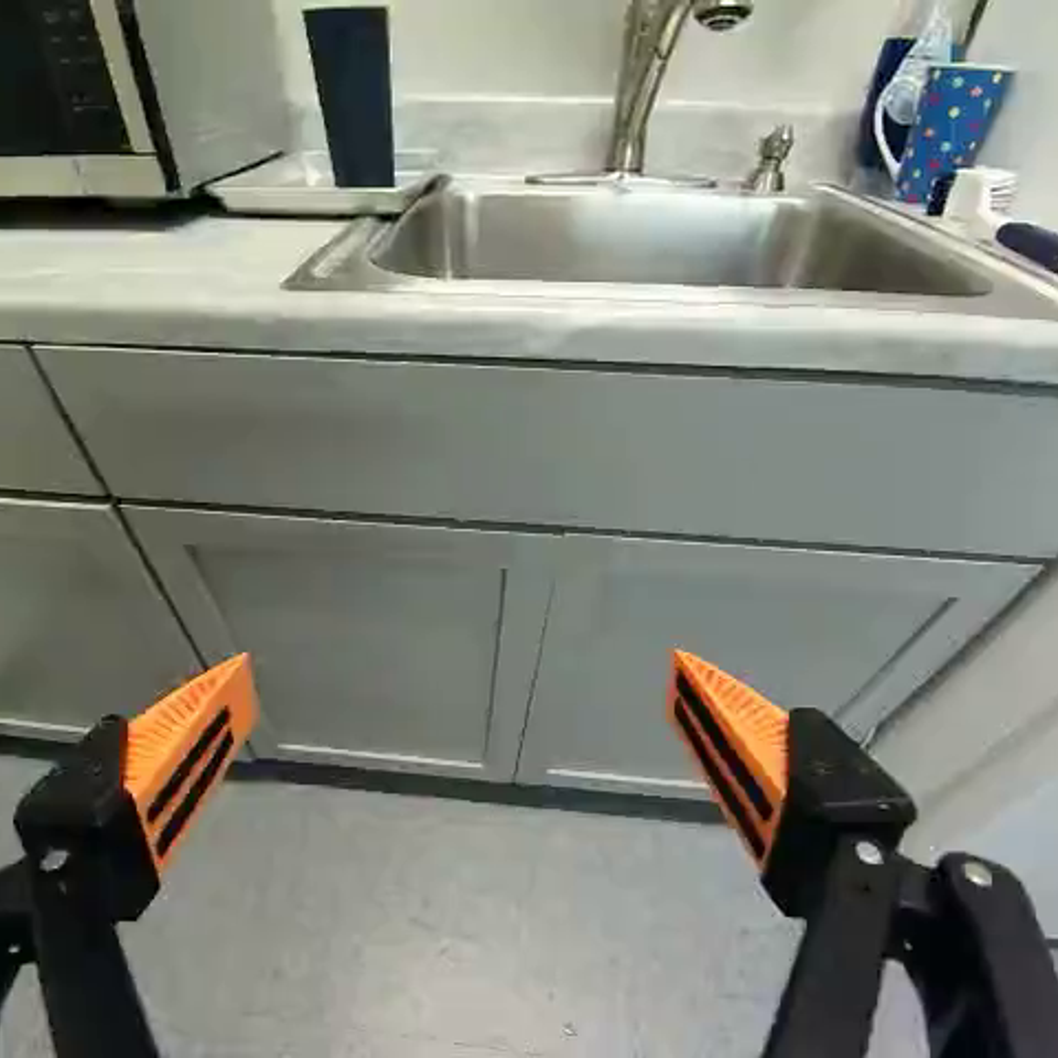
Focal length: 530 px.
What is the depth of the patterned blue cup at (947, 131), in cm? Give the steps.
True size ≈ 7.8 cm
Edge pixels: (916, 119), (979, 145)
Apparent size = √((979 − 916)² + (145 − 119)²) = 68 px
Distance from the camera = focal length × true size ÷ apparent size = 530 × 7.8 ÷ 68 = 60.8 cm
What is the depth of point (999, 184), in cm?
55.2
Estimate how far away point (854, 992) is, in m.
0.082
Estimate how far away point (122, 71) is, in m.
0.447
